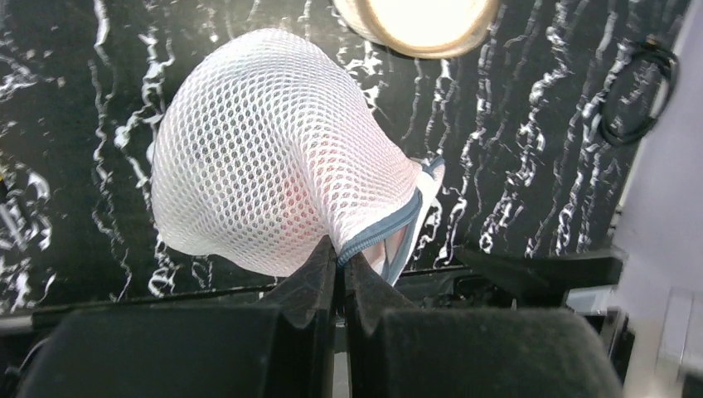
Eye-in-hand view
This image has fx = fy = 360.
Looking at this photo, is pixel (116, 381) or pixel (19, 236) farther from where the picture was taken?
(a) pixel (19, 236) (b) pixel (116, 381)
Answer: a
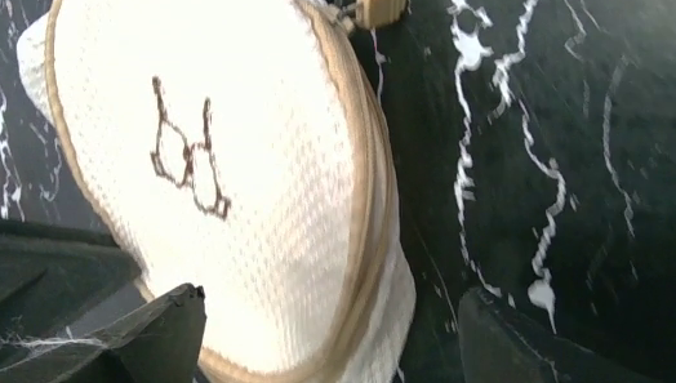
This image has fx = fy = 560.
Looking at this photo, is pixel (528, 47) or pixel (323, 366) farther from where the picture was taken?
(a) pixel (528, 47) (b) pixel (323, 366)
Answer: b
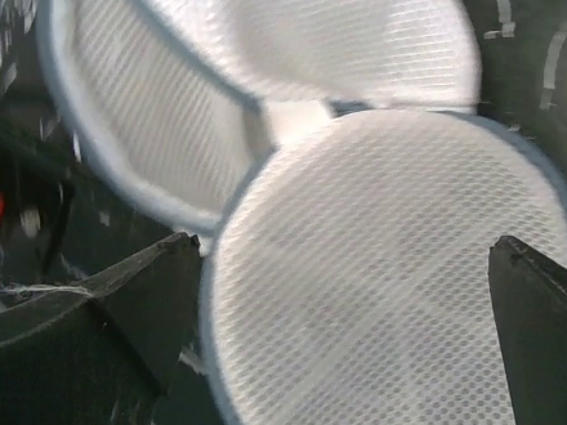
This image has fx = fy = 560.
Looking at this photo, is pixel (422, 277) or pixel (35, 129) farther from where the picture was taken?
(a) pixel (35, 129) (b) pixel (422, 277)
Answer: a
